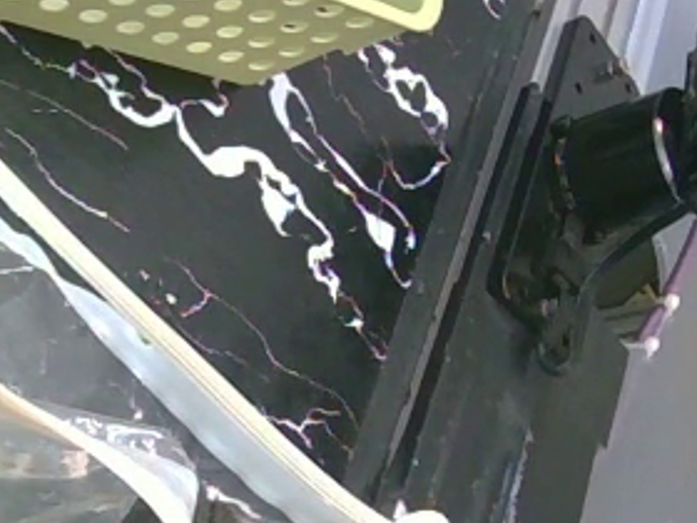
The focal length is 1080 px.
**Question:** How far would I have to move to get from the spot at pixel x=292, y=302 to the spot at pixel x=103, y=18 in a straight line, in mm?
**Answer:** 132 millimetres

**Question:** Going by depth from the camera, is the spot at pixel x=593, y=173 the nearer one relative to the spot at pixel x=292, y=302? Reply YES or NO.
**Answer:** NO

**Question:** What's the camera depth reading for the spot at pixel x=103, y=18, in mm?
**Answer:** 343 millimetres

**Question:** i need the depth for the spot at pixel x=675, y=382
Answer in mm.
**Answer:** 643 millimetres

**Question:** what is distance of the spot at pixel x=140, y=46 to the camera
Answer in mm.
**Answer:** 371 millimetres

